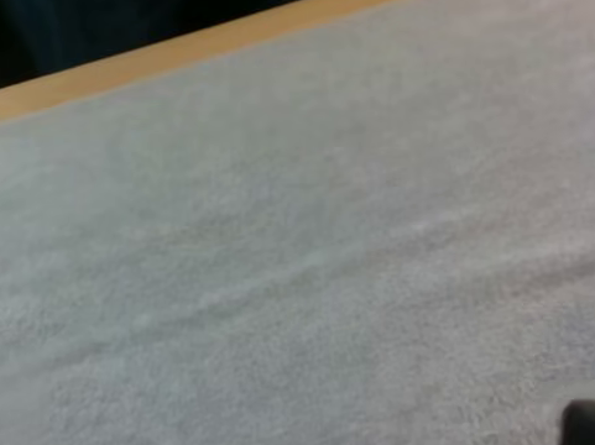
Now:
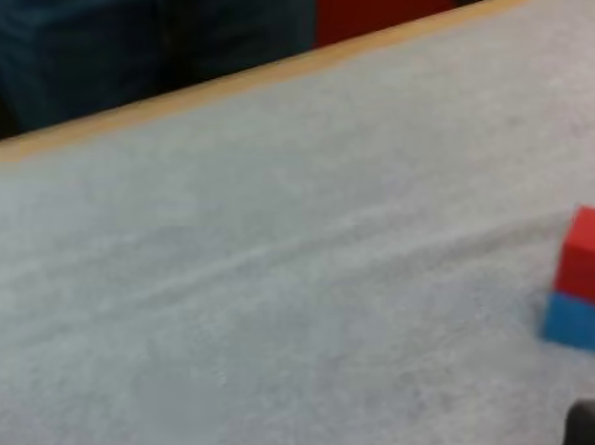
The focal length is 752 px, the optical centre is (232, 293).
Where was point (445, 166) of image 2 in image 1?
[530, 153]
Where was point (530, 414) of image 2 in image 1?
out of view
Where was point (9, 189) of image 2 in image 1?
[23, 151]
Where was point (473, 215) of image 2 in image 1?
[563, 224]
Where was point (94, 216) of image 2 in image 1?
[124, 195]
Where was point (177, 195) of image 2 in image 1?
[219, 172]
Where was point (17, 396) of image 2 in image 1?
[48, 433]
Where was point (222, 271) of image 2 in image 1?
[274, 280]
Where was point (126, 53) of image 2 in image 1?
out of view
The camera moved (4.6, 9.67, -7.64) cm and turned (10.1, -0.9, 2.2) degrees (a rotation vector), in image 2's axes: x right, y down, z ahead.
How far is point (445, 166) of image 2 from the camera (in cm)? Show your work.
In image 1: (530, 153)
Lens distortion: small
Corrected for the turn = (530, 153) rotated by (-10.1, 0.9, -2.2) degrees = (535, 275)
Parallax in y = 275 − 166 = 109 px
Pixels from centre = 275 − 293 = -18 px
Depth = (focal length × move down − pixels from centre × move ahead) ÷ parallax = (752 × 9.67 − (-18) × (-7.64)) ÷ 109 = (7271.84 − 137.52) ÷ 109 = 7134.32 ÷ 109 = 65.5 cm
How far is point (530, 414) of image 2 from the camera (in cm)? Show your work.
In image 1: out of view, so can't triangulate
Depth ≈ 44.4 cm
